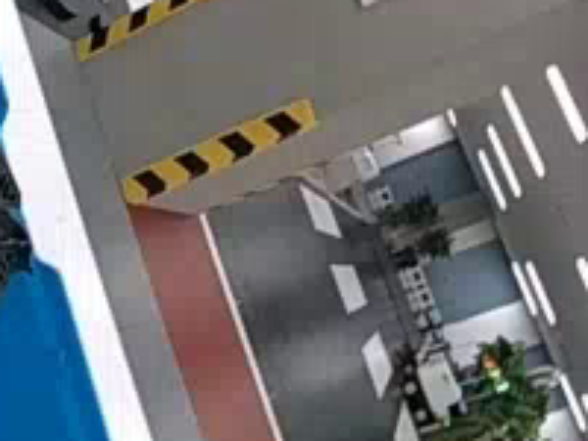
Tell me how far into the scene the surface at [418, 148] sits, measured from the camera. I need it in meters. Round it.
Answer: 12.42 m or so.
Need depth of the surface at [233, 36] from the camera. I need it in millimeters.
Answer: I'd estimate 2401 mm.
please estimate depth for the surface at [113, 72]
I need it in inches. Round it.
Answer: Maybe 99 in.
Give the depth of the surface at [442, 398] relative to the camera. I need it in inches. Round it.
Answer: Looks like 348 in.
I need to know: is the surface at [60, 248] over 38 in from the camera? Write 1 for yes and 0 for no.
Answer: 0
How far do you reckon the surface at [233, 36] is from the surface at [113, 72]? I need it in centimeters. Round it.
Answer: About 52 cm.
